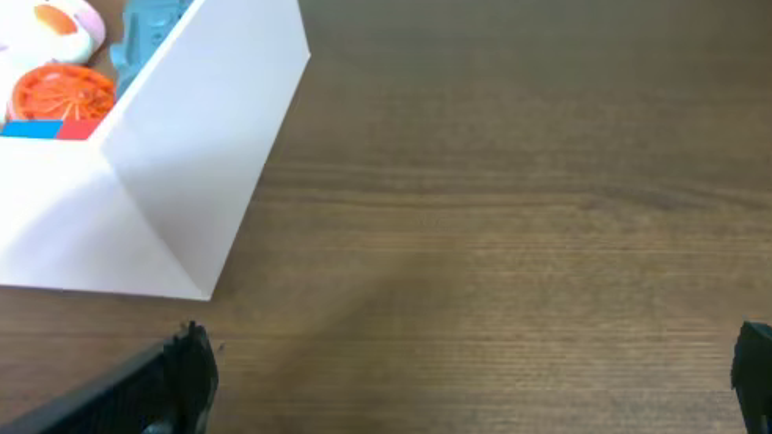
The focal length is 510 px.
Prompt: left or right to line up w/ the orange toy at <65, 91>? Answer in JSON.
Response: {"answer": "left"}

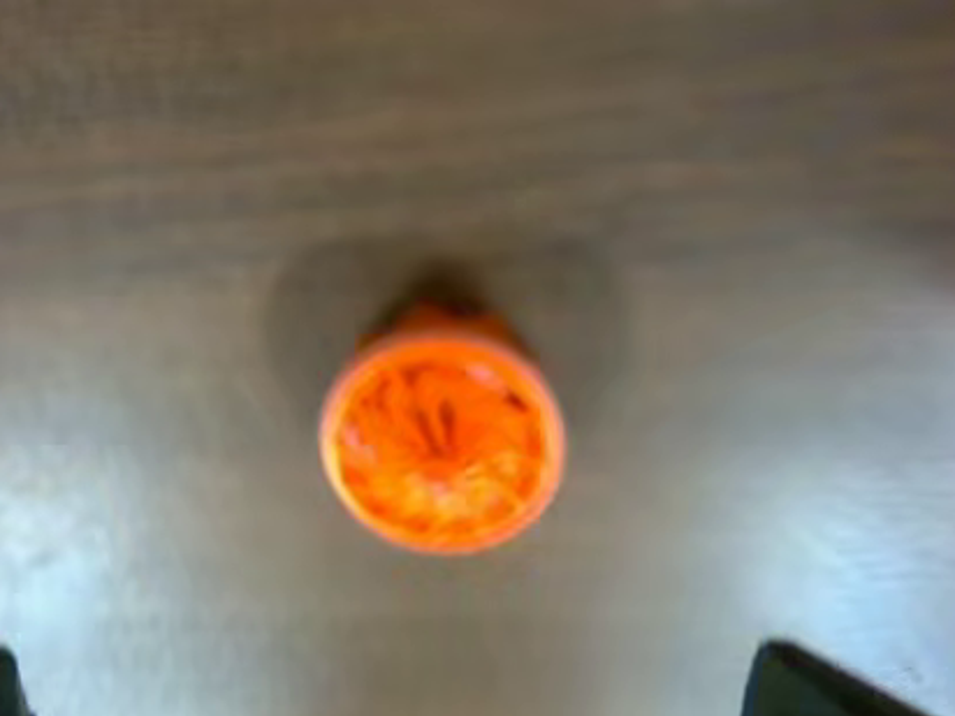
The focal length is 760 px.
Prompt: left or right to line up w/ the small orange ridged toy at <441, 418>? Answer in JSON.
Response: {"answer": "right"}

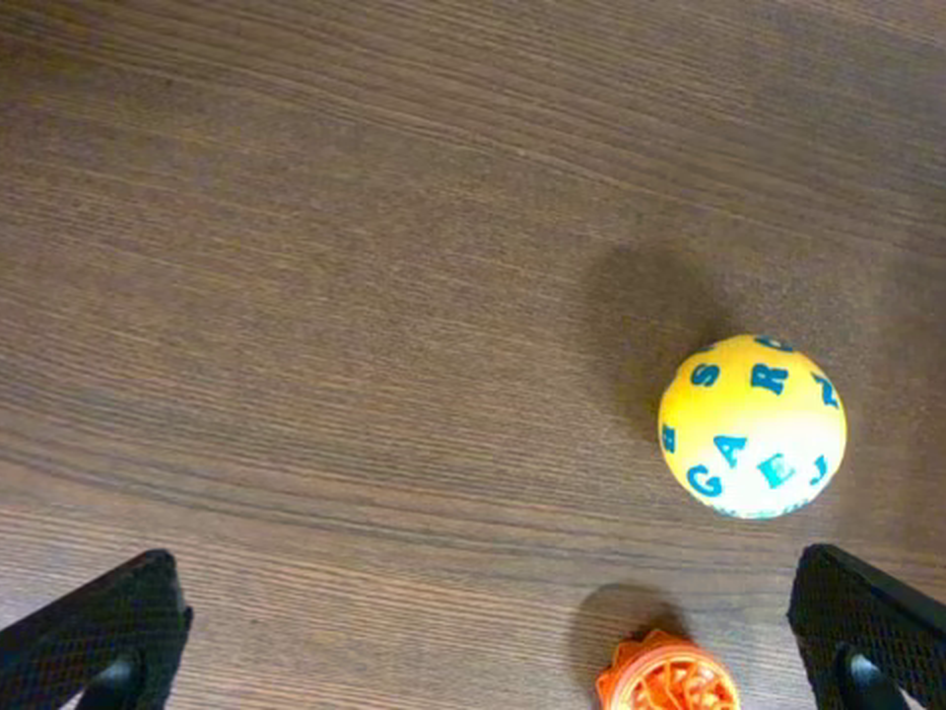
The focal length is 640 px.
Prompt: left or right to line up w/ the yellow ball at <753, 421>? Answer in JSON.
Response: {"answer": "right"}

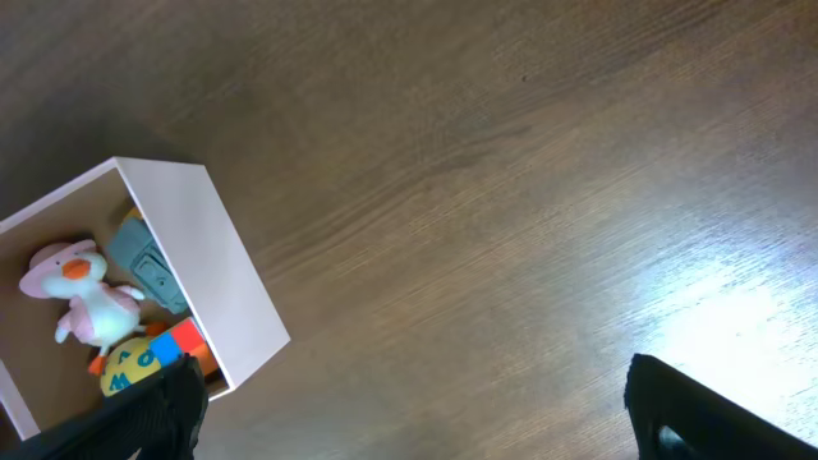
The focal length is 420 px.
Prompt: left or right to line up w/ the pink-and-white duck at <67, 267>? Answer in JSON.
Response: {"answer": "left"}

